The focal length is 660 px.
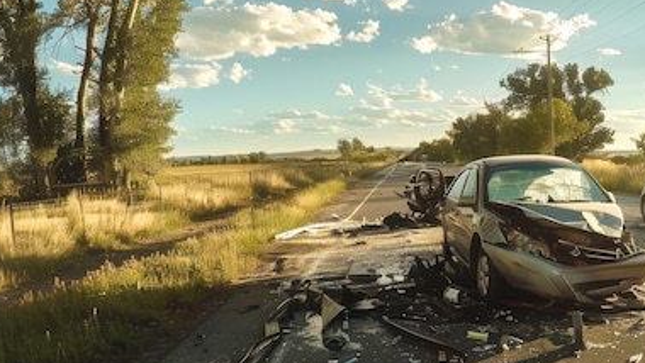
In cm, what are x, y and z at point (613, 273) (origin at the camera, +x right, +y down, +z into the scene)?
(311, 99, 675)

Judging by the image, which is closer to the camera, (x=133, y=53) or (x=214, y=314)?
(x=214, y=314)

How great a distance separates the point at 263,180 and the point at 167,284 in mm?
32345

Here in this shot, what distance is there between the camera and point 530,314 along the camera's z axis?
24.5 ft

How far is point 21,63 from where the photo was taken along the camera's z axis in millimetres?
32275

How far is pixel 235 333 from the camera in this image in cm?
761

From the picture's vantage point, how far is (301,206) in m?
25.6

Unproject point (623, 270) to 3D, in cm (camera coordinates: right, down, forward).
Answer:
(324, 95, 679)

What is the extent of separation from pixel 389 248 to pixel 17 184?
1109 inches

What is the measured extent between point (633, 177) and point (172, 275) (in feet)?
95.0

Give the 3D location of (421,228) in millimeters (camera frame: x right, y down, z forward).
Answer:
(2657, 1247, 17455)

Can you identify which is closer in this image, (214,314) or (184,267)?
(214,314)

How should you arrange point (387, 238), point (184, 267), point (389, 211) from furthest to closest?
point (389, 211), point (387, 238), point (184, 267)

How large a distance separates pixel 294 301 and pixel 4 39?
28.5 meters

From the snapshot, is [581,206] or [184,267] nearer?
[581,206]

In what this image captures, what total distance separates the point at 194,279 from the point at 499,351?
18.9 ft

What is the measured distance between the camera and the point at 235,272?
11.7m

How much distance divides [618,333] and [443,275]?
11.4 feet

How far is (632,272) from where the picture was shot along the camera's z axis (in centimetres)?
681

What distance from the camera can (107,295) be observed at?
29.3ft

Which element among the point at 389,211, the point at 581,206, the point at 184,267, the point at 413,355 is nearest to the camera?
the point at 413,355

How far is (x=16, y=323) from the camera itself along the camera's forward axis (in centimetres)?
797

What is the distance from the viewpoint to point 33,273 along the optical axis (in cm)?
1443
